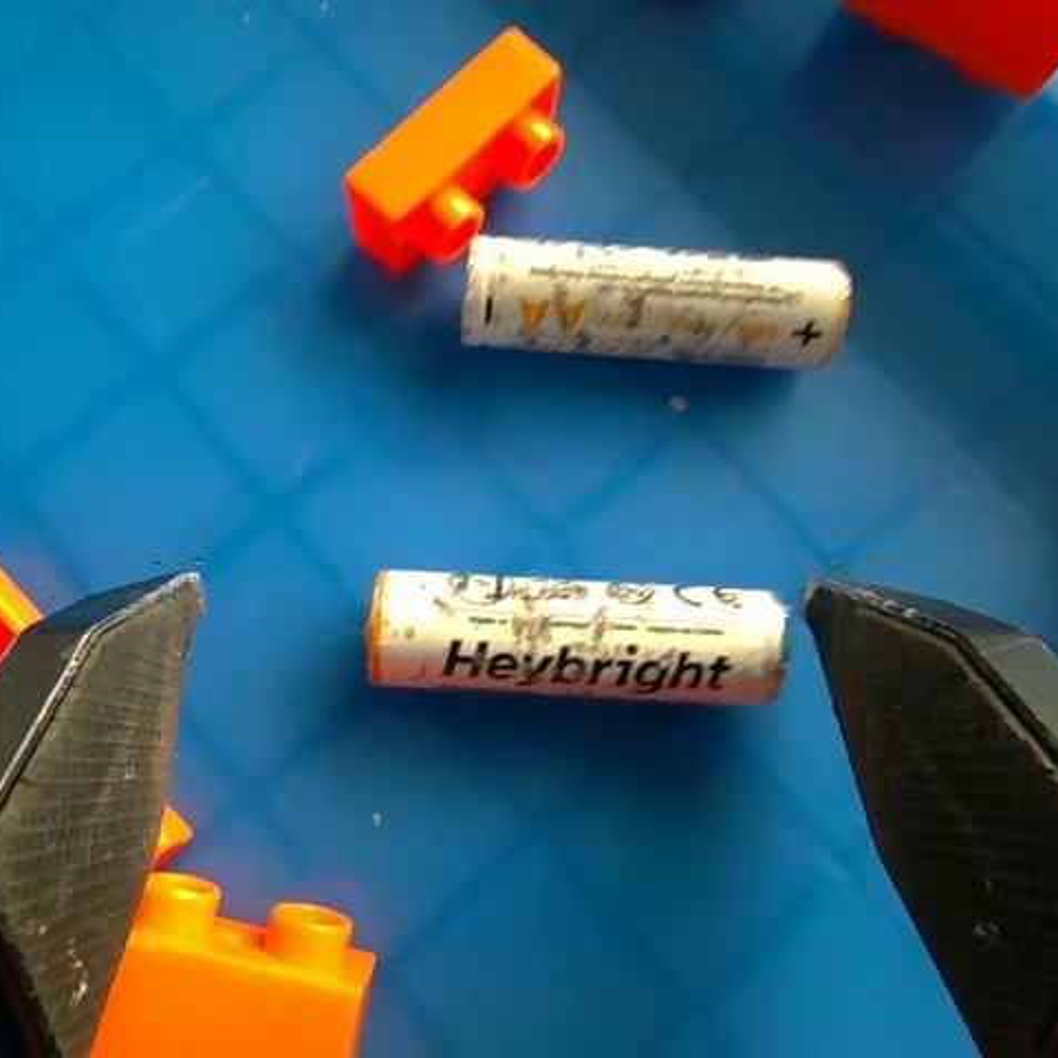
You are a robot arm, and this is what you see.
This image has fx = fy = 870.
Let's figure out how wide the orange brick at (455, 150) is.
Maybe 1.5 centimeters.

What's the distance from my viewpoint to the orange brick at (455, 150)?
10.9 centimeters.

